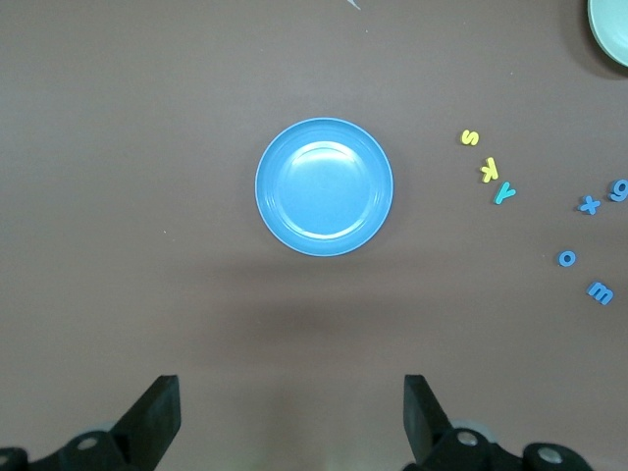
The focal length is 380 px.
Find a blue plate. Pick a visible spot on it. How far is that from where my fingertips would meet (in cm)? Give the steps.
Where the fingertips would meet: at (293, 383), depth ≈ 16.4 cm
Blue plate: at (324, 181), depth ≈ 55.8 cm
Ahead = object depth − fingertip depth = 55.8 − 16.4 = 39.4 cm
Right of the fingertips ≈ 2.1 cm
Down from the fingertips ≈ -14.8 cm
Distance = √(ahead² + right² + down²) = √(39.4² + 2.1² + (-14.8)²) = 42.1 cm
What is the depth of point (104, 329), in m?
0.607
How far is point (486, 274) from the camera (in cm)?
59.0
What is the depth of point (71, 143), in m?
0.558
